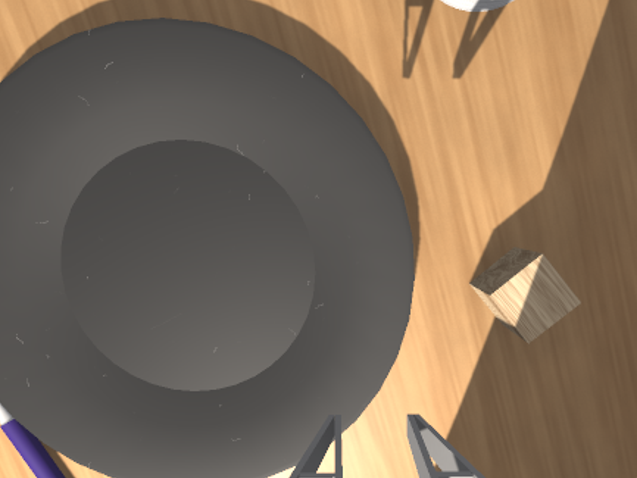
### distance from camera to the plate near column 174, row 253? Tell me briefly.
Estimated at 21.7 cm.

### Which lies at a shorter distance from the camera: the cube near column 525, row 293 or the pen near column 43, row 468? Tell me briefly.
Should be the cube.

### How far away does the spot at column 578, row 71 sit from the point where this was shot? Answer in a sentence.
It's 20.2 cm away.

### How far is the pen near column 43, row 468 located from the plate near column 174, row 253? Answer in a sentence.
It's about 14.5 cm.

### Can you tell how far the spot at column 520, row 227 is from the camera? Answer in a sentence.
The spot at column 520, row 227 sits about 20.9 cm away.

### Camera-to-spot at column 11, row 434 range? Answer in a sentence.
It's roughly 22.3 cm from the lens.

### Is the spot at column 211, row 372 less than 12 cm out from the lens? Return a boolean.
False

